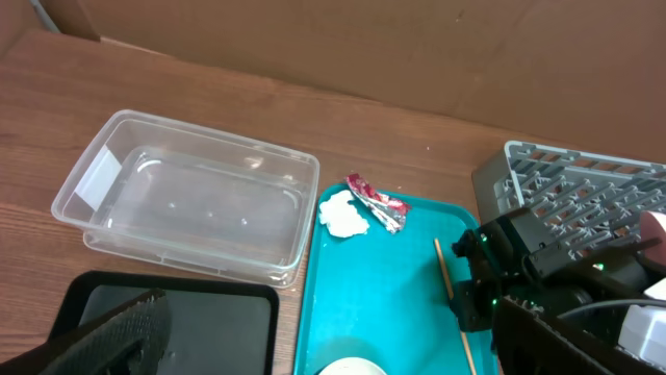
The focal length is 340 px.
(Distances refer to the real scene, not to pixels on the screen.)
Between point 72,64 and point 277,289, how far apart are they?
1.930ft

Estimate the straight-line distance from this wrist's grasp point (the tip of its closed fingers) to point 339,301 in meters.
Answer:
0.450

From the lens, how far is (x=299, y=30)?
0.630m

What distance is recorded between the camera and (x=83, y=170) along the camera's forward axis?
0.446 meters

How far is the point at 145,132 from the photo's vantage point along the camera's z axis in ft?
1.732

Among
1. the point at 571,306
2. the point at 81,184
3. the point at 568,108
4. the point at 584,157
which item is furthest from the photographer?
the point at 568,108

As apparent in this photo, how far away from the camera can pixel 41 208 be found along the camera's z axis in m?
0.503

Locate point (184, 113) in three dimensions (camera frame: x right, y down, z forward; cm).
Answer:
(-28.4, -14.3, 64.0)

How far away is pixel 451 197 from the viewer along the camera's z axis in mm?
665

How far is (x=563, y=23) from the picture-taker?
22.18 inches

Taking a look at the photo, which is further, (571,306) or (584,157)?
(584,157)

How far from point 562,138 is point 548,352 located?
0.893 m

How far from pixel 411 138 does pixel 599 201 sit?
16.22 inches

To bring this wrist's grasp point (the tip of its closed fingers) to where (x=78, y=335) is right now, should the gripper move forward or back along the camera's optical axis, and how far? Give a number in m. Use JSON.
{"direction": "back", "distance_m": 0.030}

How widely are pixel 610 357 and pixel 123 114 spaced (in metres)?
0.577

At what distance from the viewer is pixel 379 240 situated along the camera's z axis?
587 mm

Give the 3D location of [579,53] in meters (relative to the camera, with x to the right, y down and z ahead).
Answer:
(0.447, -0.246, 0.609)

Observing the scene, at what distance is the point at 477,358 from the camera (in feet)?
1.706

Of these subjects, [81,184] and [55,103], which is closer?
[81,184]

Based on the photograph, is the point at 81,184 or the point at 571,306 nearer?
the point at 571,306

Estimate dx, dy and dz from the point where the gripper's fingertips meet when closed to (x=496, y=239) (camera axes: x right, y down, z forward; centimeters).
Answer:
(19.4, 2.6, 30.4)

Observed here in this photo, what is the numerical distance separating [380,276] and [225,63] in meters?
0.538

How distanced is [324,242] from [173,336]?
255 millimetres

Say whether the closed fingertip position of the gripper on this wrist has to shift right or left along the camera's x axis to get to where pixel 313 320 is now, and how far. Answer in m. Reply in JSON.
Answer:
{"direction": "left", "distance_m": 0.029}

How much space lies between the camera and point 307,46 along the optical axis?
2.160ft

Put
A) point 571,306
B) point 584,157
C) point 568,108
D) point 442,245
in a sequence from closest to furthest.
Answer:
point 571,306, point 442,245, point 584,157, point 568,108

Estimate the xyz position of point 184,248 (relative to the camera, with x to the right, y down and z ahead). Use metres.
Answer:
(-0.184, 0.074, 0.416)
